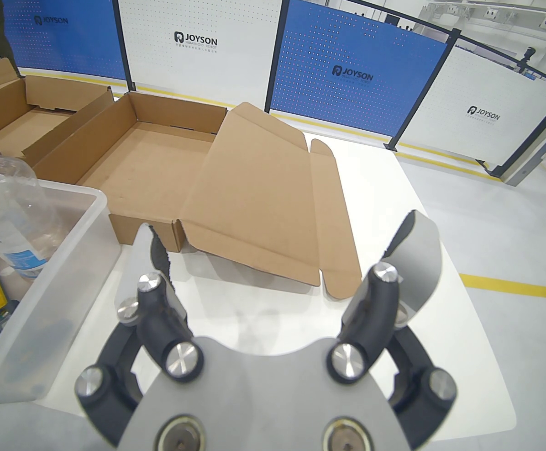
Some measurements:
The surface at x=45, y=219 is at a depth of twenty-five centimetres.
The distance between the lens and the partition panels at x=353, y=73 is one hundred ninety-eight centimetres.
When the surface at x=144, y=291 and the surface at x=453, y=411 are compared by distance to the camera, the closer is the surface at x=144, y=291.
The surface at x=47, y=96 lies at roughly forty-two centimetres from the camera.
Of the surface at x=35, y=264 and the surface at x=478, y=157, the lower depth value goes to the surface at x=35, y=264.
distance from the partition panels at x=353, y=73 to the surface at x=144, y=291 is roughly two hundred fifty-three centimetres
From the viewpoint of this photo, the surface at x=237, y=313 is twenty-seven centimetres away.
The 3D distance between the surface at x=478, y=157 and the surface at x=35, y=264 comes to three hundred sixty-two centimetres.
